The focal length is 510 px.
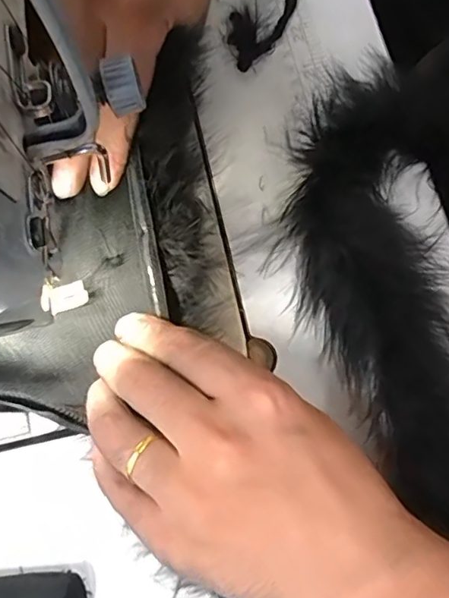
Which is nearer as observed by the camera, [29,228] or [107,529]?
[29,228]

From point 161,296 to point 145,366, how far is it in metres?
0.049

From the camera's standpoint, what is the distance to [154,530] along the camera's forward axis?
0.198m

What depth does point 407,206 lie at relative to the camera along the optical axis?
0.898 ft

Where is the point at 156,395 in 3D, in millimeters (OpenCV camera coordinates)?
(-27, 38, 204)

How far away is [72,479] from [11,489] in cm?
3.1

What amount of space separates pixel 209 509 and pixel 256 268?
0.128 meters

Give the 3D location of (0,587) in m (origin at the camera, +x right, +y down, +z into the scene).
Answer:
(-0.102, 0.131, 0.240)

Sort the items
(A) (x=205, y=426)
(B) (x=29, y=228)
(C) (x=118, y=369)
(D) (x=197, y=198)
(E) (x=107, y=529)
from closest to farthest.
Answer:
(B) (x=29, y=228)
(A) (x=205, y=426)
(C) (x=118, y=369)
(E) (x=107, y=529)
(D) (x=197, y=198)

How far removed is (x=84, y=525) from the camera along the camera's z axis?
10.03 inches

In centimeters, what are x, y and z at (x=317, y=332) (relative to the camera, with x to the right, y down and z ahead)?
(4.7, 1.7, 26.3)

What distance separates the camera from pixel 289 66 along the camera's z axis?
295 millimetres

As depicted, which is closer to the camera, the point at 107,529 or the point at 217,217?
the point at 107,529

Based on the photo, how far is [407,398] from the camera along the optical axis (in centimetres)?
23.5

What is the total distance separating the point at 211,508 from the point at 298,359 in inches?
3.88

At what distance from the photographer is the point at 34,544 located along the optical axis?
256 mm

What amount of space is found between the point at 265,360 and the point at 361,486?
0.268 ft

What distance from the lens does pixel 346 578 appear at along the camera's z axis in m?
0.189

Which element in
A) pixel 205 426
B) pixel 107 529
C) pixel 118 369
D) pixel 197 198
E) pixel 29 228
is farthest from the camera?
pixel 197 198

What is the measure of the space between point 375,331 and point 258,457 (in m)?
0.089

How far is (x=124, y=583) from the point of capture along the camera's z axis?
0.247 m

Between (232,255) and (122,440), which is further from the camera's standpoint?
(232,255)

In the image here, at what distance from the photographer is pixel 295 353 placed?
26.3 cm
